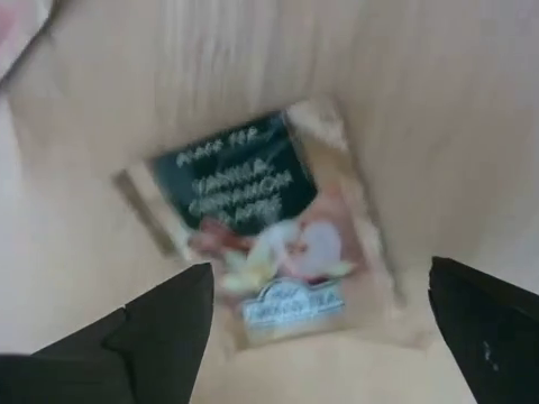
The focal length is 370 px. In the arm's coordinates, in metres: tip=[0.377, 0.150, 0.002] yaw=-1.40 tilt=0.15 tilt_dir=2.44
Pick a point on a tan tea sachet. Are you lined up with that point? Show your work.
Tan tea sachet: pixel (272, 242)
Going straight down, the gripper lands at: (318, 269)
Gap right in the picture ≈ -0.013 m
Gap up in the picture ≈ 0.010 m
Picture right, in the arm's axes = (cos(yaw), sin(yaw)) = (cos(-1.40), sin(-1.40)) = (0.170, -0.985)
Picture up, in the arm's axes = (-sin(yaw), cos(yaw)) = (0.985, 0.170)
Move = gap right × picture right + gap up × picture up = -0.013 × (0.170, -0.985) + 0.010 × (0.985, 0.170) = (0.008, 0.015) m
New position = tip + move = (0.377, 0.150) + (0.008, 0.015) = (0.385, 0.165) m
Length of the move = √(0.008² + 0.015²) = 0.017 m
Lined up (within 0.02 m)? 0.017 < 0.02, so yes
